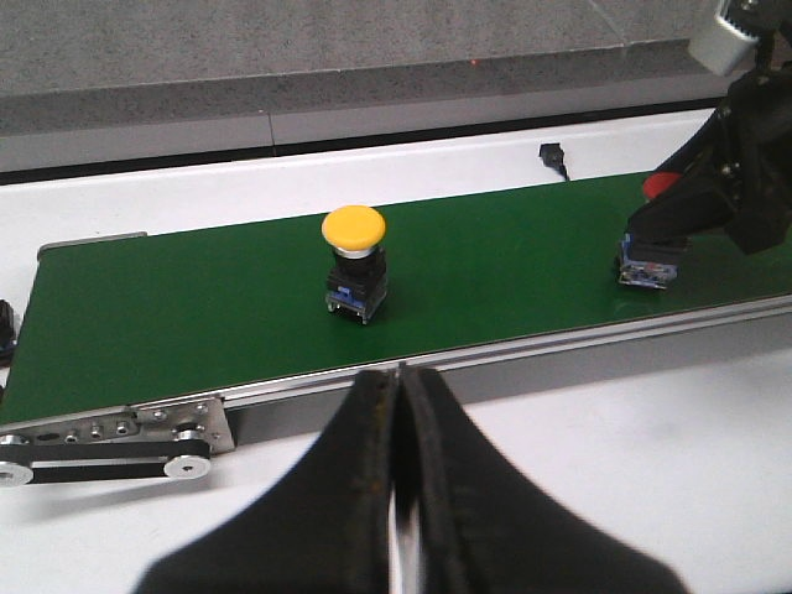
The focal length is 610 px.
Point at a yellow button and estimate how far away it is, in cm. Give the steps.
Position in the image: (350, 228)
Edges: (322, 228), (385, 228)
Apparent size = 385 − 322 = 63 px
Physical size ≈ 3.6 cm
Distance = focal length × physical size / apparent size = 610 × 3.6 / 63 = 34.9 cm
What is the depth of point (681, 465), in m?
0.414
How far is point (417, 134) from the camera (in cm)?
66.6
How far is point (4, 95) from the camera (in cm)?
54.3
